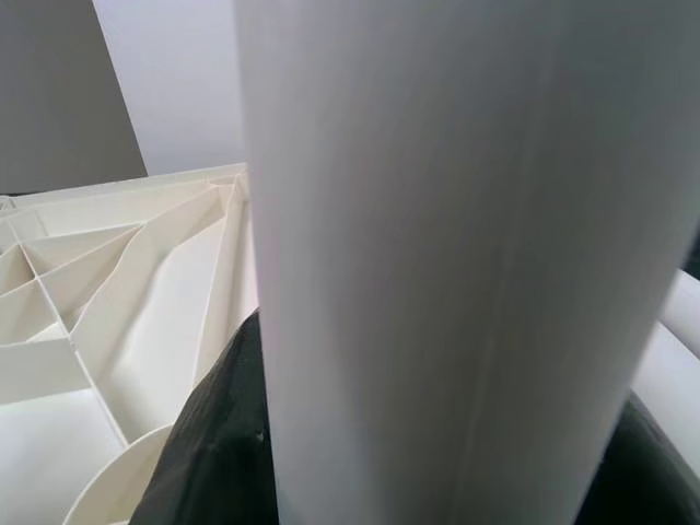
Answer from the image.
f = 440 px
Say the depth of the spot at pixel (551,119). (in cm) Reply in plain English.
Measured from the camera, the spot at pixel (551,119) is 3.9 cm away.

What's the distance from my viewpoint to the leg at (439,264)? (in cm) Reply in plain English.
In camera coordinates, the leg at (439,264) has a depth of 4.5 cm.

Let me know the depth of the spot at pixel (592,203). (in cm) Reply in plain English.
Seen from the camera, the spot at pixel (592,203) lies at a depth of 4.3 cm.

What is the Euclidean distance between the spot at pixel (592,203) and the leg at (439,264)? (in cm) Reply in plain English.
The Euclidean distance from the spot at pixel (592,203) to the leg at (439,264) measures 1.6 cm.

I'm trying to tell which is farther from the camera, the spot at pixel (238,193) or the spot at pixel (444,393). Reply in plain English.
In terms of distance to the camera, between the spot at pixel (238,193) and the spot at pixel (444,393) the larger belongs to the spot at pixel (238,193).

Estimate the distance that separates the spot at pixel (444,393) and the spot at pixel (596,281). (in cm) Reply in plain English.
The distance separating the spot at pixel (444,393) and the spot at pixel (596,281) is roughly 2.1 cm.

How far back from the lens is the spot at pixel (596,281)? (in cm) Reply in plain English.
The camera is separated from the spot at pixel (596,281) by 4.7 cm.

Looking at this photo, what's the depth of the spot at pixel (586,172)? (in cm) Reply in plain English.
The distance between the lens and the spot at pixel (586,172) is 4.1 cm.

